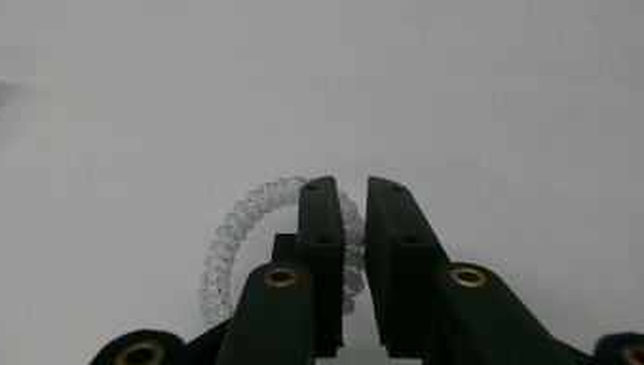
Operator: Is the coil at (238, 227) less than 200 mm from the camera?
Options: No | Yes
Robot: Yes
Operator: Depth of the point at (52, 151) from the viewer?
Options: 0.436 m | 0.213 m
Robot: 0.213 m
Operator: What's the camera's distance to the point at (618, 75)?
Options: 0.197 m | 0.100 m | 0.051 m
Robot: 0.197 m
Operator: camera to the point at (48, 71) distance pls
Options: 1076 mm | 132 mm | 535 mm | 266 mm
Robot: 266 mm
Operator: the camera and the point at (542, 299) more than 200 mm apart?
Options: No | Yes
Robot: No
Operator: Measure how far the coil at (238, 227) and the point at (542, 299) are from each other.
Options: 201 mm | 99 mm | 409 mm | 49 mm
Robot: 99 mm
